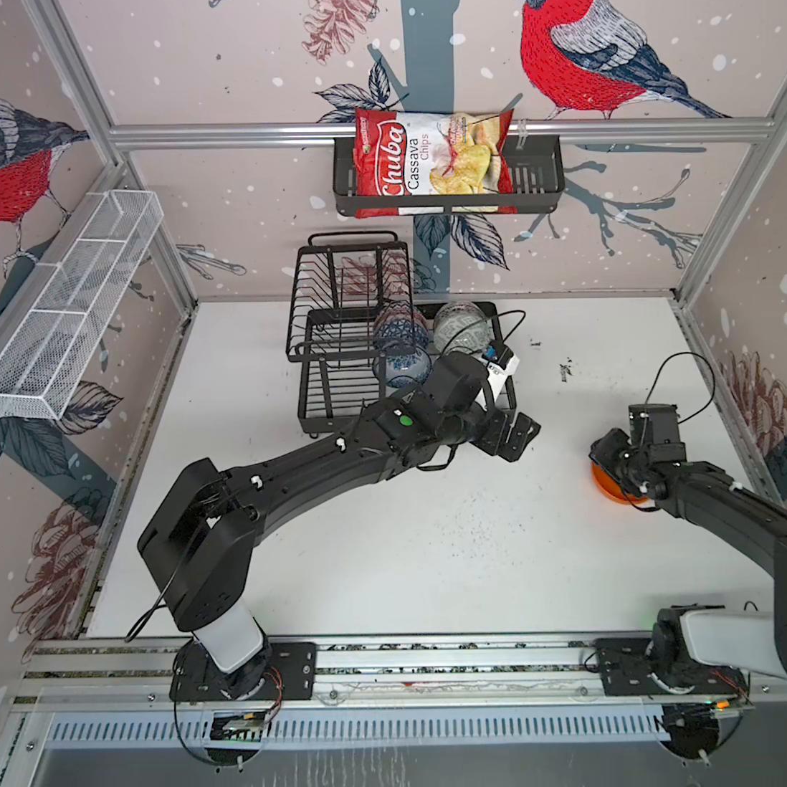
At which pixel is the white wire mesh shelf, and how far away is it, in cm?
(44, 358), 73.0 cm
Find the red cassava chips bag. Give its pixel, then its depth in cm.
(398, 153), 90.5 cm
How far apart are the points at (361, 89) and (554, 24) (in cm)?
34.3
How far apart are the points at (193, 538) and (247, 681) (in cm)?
31.3
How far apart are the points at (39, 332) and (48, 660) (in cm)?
48.9
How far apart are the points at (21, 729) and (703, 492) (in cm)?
94.5
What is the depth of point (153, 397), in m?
1.129
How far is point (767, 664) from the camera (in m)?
0.506
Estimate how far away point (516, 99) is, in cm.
95.7
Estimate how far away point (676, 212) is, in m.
1.123
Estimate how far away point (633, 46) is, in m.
0.890
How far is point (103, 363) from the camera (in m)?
0.970
